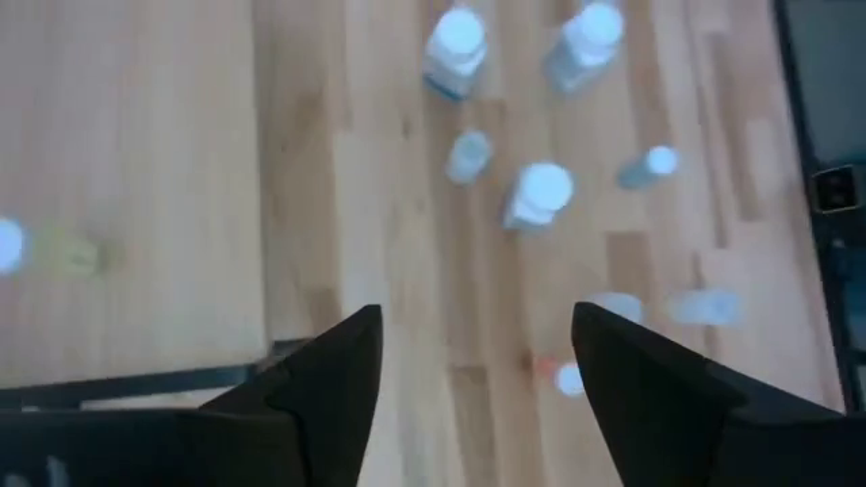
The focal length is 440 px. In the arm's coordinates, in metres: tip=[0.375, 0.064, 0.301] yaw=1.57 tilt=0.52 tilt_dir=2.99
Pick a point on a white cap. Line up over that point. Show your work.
White cap: pixel (14, 237)
Going straight down, the gripper lands at: (421, 321)
Gap right in the image ~ -0.192 m
Gap up in the image ~ 0.037 m
Image right, in the arm's axes = (cos(yaw), sin(yaw)) = (cos(1.57), sin(1.57)) = (0.001, 1.000)
Image up, in the arm's axes = (-sin(yaw), cos(yaw)) = (-1.000, 0.001)
Move = gap right * image right + gap up * image up = -0.192 * (0.001, 1.000) + 0.037 * (-1.000, 0.001) = (-0.037, -0.192) m
Goal = tip + move = (0.375, 0.064) + (-0.037, -0.192) = (0.338, -0.128) m
Length of the move = sqrt((-0.037)**2 + (-0.192)**2) = 0.196 m
Lined up before the move (within 0.02 m)? 0.196 >= 0.02, so no
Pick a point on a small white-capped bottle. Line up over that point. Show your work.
Small white-capped bottle: pixel (582, 54)
Going straight down, the gripper lands at: (421, 321)
Gap right in the image ~ 0.142 m
Gap up in the image ~ 0.237 m
Image right, in the arm's axes = (cos(yaw), sin(yaw)) = (cos(1.57), sin(1.57)) = (0.001, 1.000)
Image up, in the arm's axes = (-sin(yaw), cos(yaw)) = (-1.000, 0.001)
Move = gap right * image right + gap up * image up = 0.142 * (0.001, 1.000) + 0.237 * (-1.000, 0.001) = (-0.237, 0.142) m
Goal = tip + move = (0.375, 0.064) + (-0.237, 0.142) = (0.138, 0.206) m
Length of the move = sqrt((-0.237)**2 + 0.142**2) = 0.276 m
Lined up before the move (within 0.02 m)? 0.276 >= 0.02, so no
